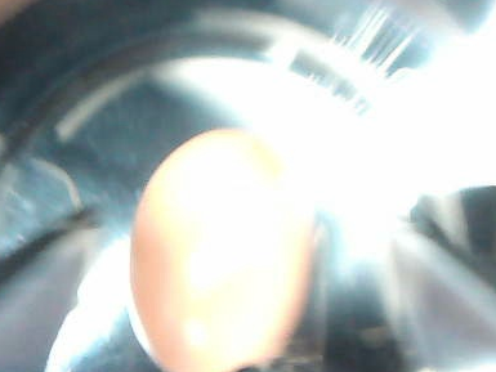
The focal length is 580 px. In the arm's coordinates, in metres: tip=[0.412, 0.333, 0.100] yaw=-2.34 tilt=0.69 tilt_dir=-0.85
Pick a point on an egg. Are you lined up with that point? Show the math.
Egg: at (222, 269)
Going straight down, the gripper lands at: (235, 228)
Error right in the picture ≈ -0.004 m
Error up in the picture ≈ -0.011 m
Picture right, in the arm's axes = (cos(yaw), sin(yaw)) = (cos(-2.34), sin(-2.34)) = (-0.696, -0.718)
Picture up, in the arm's axes = (-sin(yaw), cos(yaw)) = (0.718, -0.696)
Move = error right × picture right + error up × picture up = -0.004 × (-0.696, -0.718) + (-0.011) × (0.718, -0.696) = (-0.005, 0.011) m
New position = tip + move = (0.412, 0.333) + (-0.005, 0.011) = (0.407, 0.344) m
Length of the move = √((-0.005)² + 0.011²) = 0.012 m
Lined up (within 0.02 m)? 0.012 < 0.02, so yes
